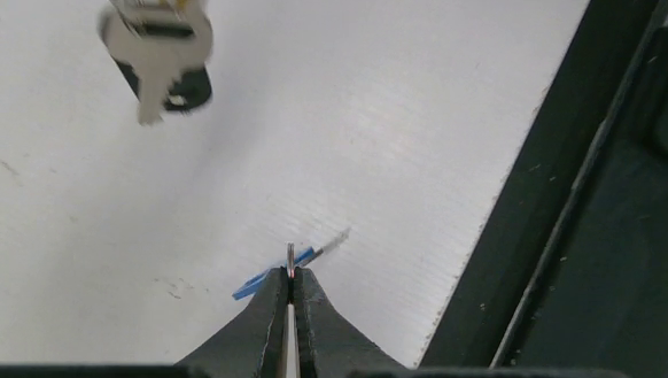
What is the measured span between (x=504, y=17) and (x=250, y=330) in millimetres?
215

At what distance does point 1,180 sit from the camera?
0.229 m

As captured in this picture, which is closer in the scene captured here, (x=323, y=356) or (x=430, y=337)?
(x=323, y=356)

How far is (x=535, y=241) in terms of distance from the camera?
23.5 centimetres

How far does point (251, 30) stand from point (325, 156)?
73mm

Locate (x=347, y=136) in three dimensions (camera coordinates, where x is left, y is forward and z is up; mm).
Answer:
(-6, 238, 25)

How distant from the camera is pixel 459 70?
24.5cm

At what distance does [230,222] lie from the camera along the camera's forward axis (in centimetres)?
22.9

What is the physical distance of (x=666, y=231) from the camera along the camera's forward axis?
233mm

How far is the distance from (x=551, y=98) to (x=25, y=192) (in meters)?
0.255

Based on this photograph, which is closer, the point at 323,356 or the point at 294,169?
the point at 323,356

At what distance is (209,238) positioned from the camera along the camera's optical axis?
22.7 cm

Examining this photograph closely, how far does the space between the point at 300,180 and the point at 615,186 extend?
14.5 centimetres

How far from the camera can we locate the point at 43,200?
228 millimetres

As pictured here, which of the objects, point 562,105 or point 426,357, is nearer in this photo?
point 426,357

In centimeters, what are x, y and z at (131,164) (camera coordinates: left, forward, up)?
(9.7, 23.2, 1.1)

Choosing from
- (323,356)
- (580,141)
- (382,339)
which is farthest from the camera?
(580,141)

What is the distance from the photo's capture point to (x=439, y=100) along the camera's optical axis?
24.2cm

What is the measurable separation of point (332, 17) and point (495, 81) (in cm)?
8.4

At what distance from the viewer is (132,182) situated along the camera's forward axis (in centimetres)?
23.1

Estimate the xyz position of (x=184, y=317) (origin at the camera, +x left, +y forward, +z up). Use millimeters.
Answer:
(69, 221, -59)

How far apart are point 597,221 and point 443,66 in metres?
0.101

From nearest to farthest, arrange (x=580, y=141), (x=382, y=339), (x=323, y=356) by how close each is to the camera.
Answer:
(x=323, y=356), (x=382, y=339), (x=580, y=141)
